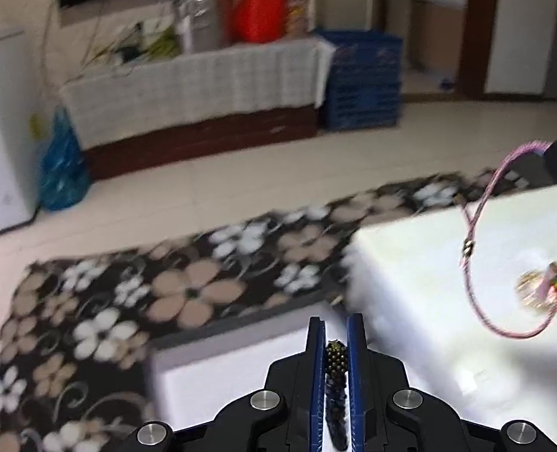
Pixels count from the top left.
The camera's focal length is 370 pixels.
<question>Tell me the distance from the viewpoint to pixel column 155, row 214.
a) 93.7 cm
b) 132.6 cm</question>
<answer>b</answer>
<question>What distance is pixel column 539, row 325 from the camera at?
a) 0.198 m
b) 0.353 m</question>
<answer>a</answer>
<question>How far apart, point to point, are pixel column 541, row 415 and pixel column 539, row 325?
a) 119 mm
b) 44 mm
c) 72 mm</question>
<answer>c</answer>
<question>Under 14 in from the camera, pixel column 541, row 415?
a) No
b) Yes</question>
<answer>b</answer>
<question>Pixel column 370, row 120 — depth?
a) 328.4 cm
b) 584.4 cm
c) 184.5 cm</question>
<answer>c</answer>
